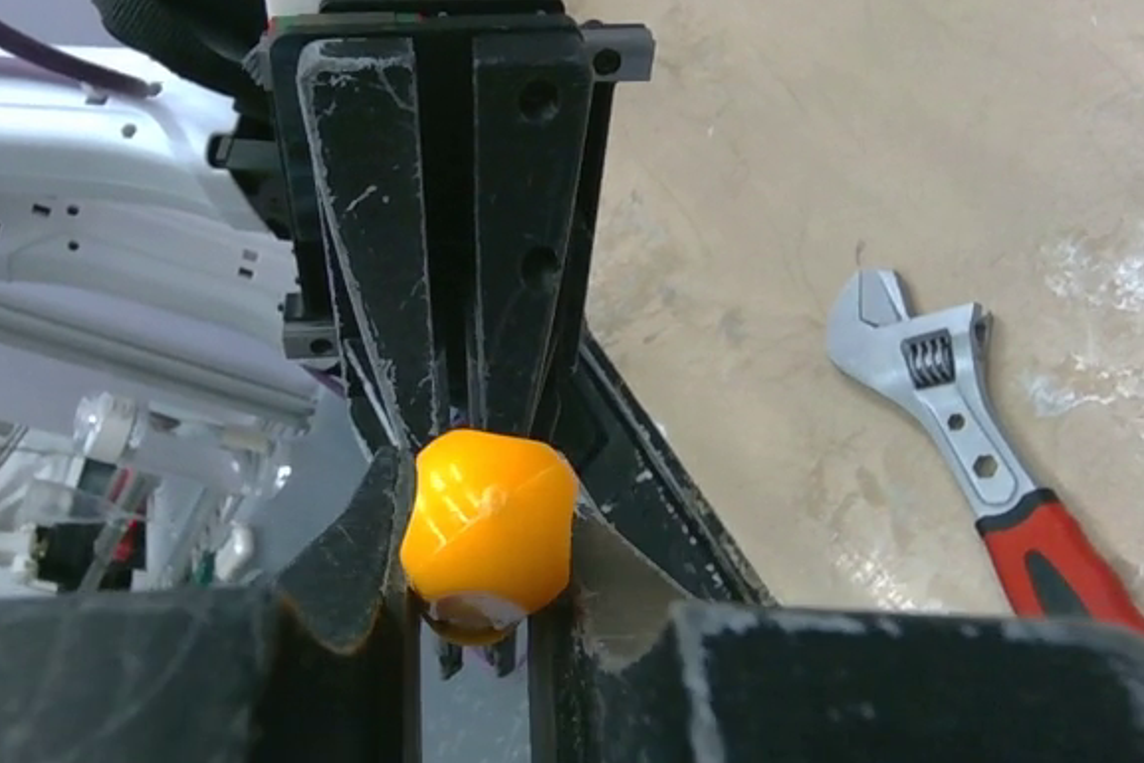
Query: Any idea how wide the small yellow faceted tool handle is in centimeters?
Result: 1.7cm.
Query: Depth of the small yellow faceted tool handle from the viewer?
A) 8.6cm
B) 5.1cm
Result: A) 8.6cm
